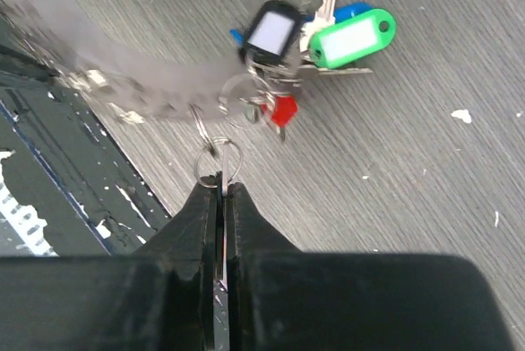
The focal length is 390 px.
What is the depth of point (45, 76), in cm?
11.5
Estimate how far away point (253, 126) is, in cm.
24.5
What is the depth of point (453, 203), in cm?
22.6
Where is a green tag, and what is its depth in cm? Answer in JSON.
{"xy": [360, 36], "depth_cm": 19.4}
